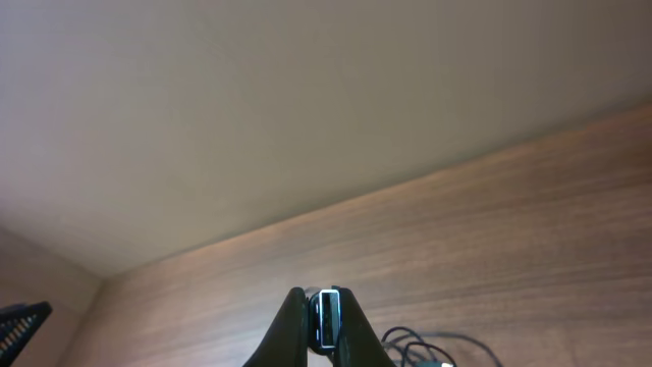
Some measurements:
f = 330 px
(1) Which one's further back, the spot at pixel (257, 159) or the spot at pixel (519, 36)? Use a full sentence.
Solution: Of the pair the spot at pixel (257, 159) and the spot at pixel (519, 36), the one farther out is the spot at pixel (257, 159).
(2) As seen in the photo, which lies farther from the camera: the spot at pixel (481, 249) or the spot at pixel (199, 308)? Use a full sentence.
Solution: As for the spot at pixel (481, 249) and the spot at pixel (199, 308), the farther away is the spot at pixel (199, 308).
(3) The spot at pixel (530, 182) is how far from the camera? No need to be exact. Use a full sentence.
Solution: The spot at pixel (530, 182) is at a depth of 19 inches.
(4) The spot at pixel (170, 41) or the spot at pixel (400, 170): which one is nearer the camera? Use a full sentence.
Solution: Of the spot at pixel (170, 41) and the spot at pixel (400, 170), the one in front from the camera's view is the spot at pixel (170, 41).
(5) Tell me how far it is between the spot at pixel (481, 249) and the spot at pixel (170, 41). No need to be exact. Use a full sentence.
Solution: The direct distance between the spot at pixel (481, 249) and the spot at pixel (170, 41) works out to 21 inches.
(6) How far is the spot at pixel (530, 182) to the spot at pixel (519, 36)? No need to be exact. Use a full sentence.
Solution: Going straight from the spot at pixel (530, 182) to the spot at pixel (519, 36) covers 8 inches.
